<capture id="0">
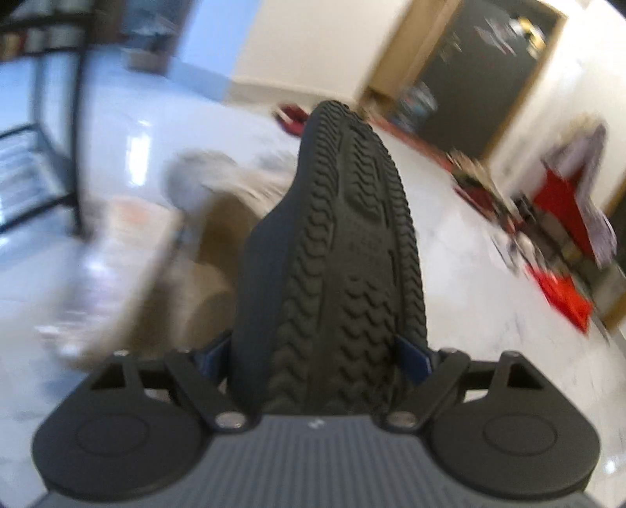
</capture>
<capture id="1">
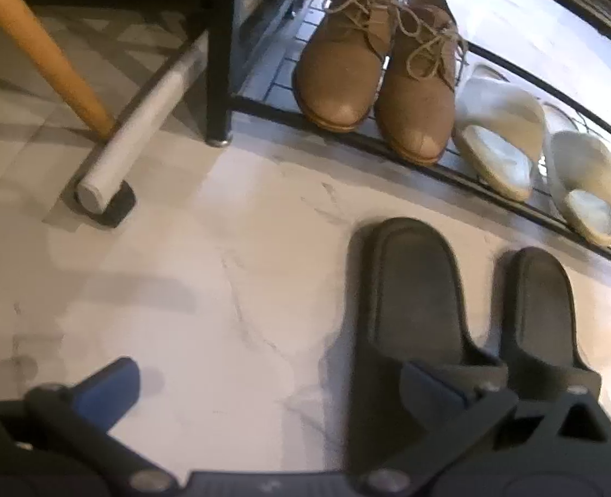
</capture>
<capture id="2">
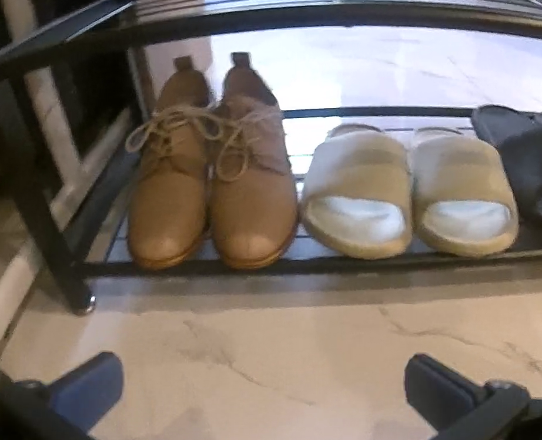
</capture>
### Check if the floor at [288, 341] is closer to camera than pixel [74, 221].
yep

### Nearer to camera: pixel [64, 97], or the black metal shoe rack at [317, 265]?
the black metal shoe rack at [317, 265]

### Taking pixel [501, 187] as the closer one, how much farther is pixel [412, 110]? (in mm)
225 mm

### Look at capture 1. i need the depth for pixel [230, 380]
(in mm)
281 mm

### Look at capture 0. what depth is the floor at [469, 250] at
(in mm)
712 mm

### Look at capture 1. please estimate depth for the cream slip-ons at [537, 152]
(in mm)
364 mm

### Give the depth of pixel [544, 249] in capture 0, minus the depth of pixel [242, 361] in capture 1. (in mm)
894 mm

